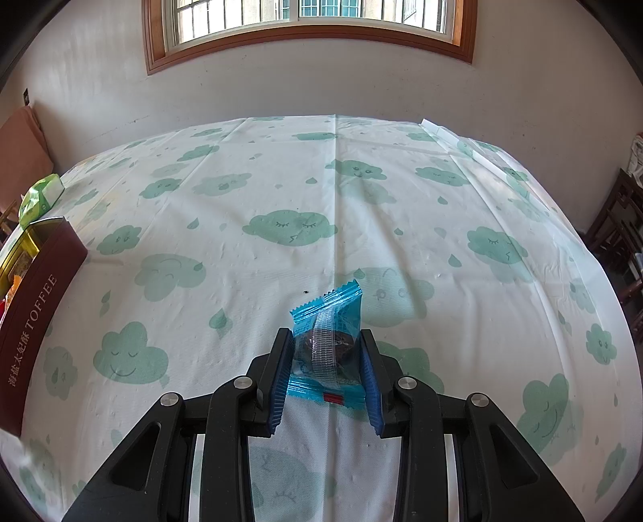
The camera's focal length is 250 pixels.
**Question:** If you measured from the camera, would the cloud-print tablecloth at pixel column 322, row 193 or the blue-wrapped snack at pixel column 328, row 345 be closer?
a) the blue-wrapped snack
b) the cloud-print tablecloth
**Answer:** a)

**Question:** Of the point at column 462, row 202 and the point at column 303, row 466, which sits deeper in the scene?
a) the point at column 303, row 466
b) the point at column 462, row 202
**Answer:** b)

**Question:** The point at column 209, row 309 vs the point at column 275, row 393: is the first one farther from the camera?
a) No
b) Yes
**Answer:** b)

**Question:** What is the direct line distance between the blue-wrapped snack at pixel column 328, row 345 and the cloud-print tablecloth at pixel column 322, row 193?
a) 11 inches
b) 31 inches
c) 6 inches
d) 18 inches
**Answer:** c)

